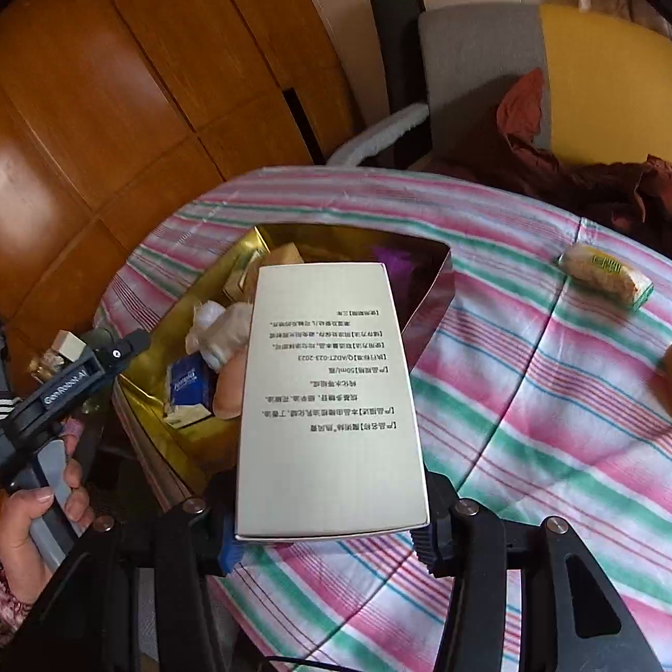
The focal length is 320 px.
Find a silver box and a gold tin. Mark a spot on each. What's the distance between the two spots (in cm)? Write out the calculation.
Silver box: at (332, 403), depth ≈ 9.1 cm
Gold tin: at (435, 290), depth ≈ 22.9 cm
Gap in the image plane ≈ 10.4 cm
Depth gap = 22.9 - 9.1 = 13.8 cm
Total distance = √(gap in the image plane² + depth gap²) = √(10.4² + 13.8²) = 17.3 cm
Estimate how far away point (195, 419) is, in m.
0.294
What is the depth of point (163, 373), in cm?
36.2
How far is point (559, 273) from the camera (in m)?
0.245
